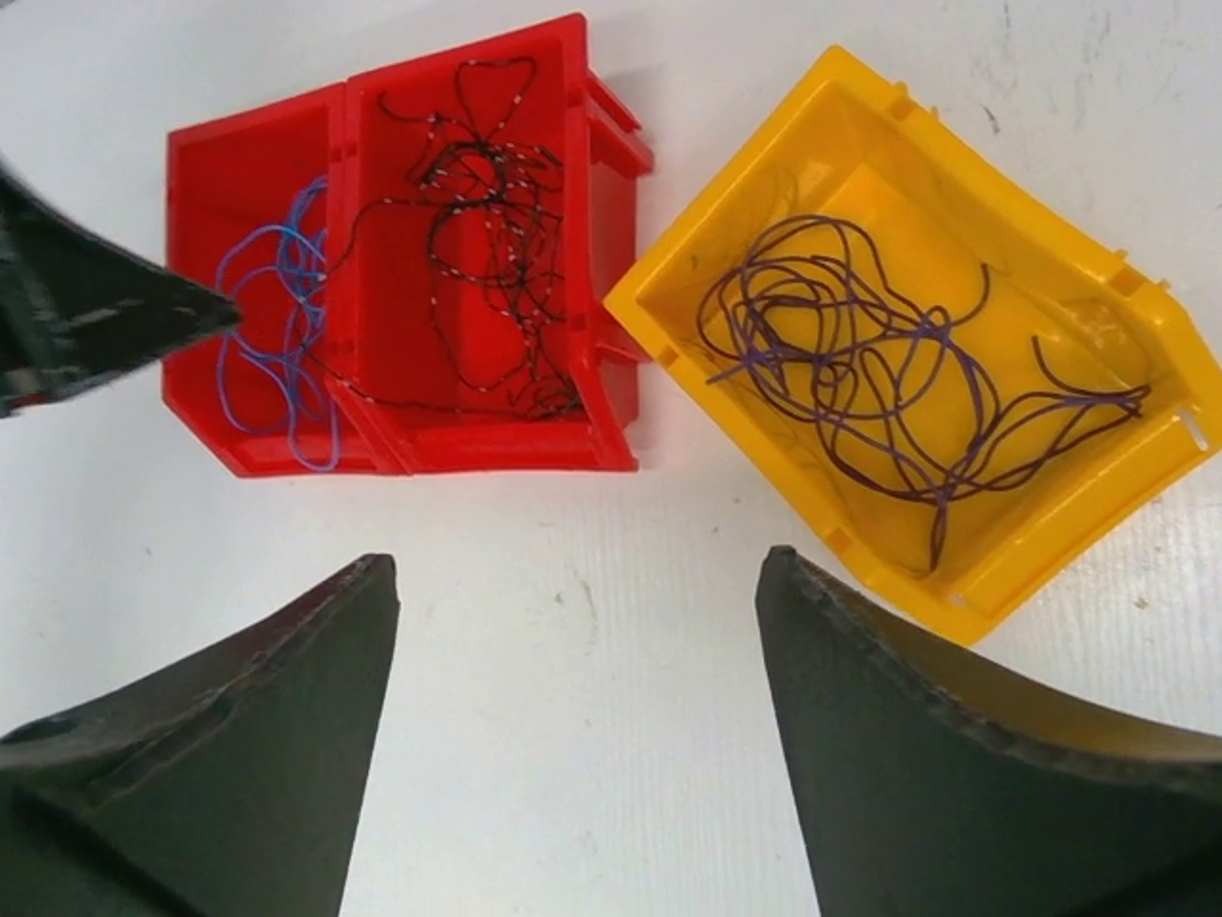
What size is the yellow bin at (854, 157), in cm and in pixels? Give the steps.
Actual size ≈ 18.0 cm
Edge pixels: (745, 144), (1103, 531)
Apparent size = √((1103 - 745)² + (531 - 144)²) = 527 px
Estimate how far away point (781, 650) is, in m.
0.129
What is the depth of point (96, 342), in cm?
29.8
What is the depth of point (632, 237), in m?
0.384
